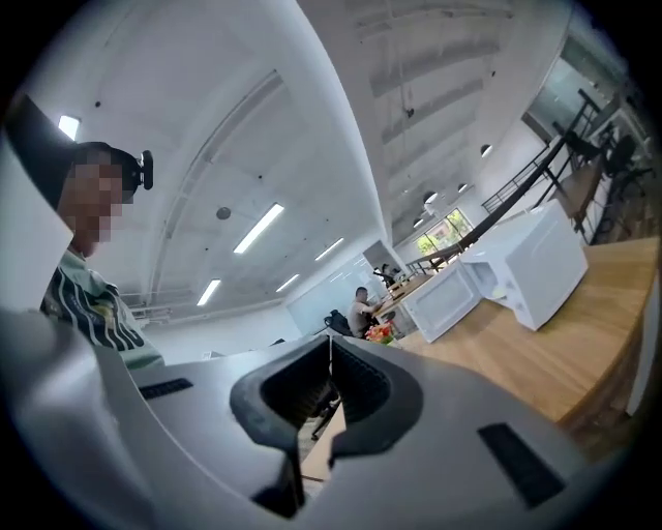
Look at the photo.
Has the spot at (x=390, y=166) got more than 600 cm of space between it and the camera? Nope.
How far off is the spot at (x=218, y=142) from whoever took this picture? Roughly 143 cm from the viewpoint.
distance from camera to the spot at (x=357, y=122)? Approximately 95 cm.
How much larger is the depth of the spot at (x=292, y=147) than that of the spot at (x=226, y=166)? Roughly 35 cm.
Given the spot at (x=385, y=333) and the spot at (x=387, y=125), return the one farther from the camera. The spot at (x=387, y=125), I'd say.
